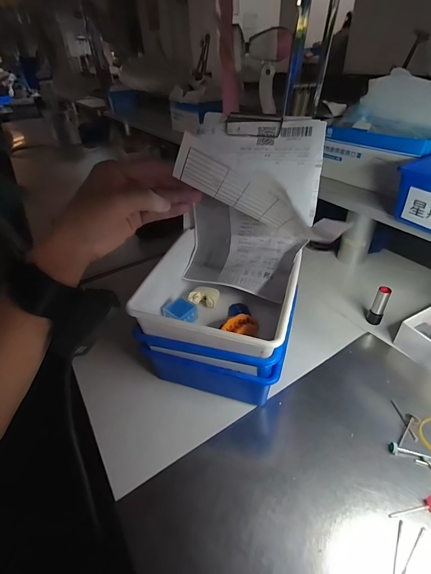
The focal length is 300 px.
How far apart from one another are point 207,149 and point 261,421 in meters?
0.320

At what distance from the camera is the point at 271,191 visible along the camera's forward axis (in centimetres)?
23.9

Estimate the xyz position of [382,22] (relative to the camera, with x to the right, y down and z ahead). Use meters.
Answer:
(0.832, -1.317, 1.491)

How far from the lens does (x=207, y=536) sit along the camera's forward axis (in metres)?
0.254

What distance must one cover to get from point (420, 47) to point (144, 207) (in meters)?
2.240

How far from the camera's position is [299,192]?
1.098ft

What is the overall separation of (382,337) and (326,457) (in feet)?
0.655

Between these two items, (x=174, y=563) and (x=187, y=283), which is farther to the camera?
(x=187, y=283)

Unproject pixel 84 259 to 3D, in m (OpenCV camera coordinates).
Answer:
(-0.124, -0.027, 0.284)

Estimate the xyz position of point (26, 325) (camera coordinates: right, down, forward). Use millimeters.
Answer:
(-169, 35, 268)

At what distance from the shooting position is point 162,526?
26.1cm

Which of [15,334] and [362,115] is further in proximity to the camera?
[362,115]

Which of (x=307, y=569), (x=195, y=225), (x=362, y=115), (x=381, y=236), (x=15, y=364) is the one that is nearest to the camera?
(x=307, y=569)

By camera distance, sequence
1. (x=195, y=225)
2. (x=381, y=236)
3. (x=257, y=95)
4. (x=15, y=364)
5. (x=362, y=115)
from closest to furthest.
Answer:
(x=15, y=364)
(x=195, y=225)
(x=362, y=115)
(x=381, y=236)
(x=257, y=95)

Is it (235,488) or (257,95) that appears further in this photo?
(257,95)

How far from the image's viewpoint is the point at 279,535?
0.811 ft

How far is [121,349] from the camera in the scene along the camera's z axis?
41.3 centimetres

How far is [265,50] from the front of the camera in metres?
0.551

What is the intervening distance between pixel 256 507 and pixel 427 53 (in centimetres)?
231.5

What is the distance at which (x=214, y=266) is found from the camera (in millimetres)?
405

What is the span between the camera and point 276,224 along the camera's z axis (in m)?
0.273

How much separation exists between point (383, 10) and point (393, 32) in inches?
5.29

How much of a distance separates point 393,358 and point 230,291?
238 mm
